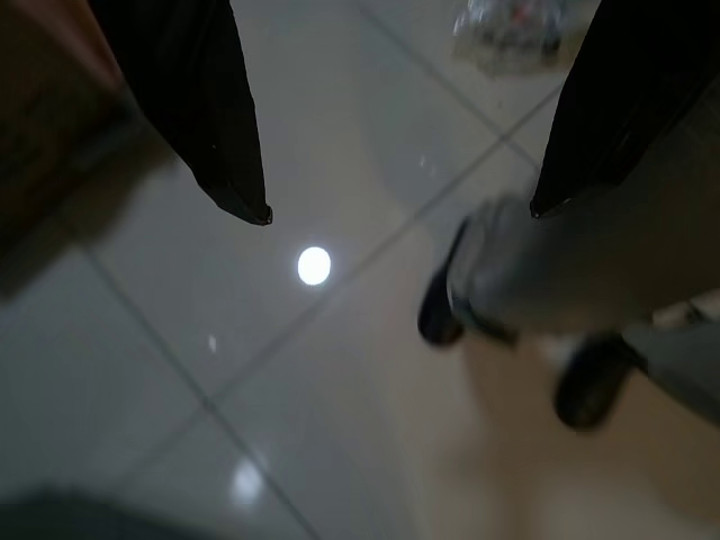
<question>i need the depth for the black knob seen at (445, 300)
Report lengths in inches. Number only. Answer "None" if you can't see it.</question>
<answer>None</answer>
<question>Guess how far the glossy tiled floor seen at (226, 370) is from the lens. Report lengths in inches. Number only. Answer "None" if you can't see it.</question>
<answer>23.7</answer>
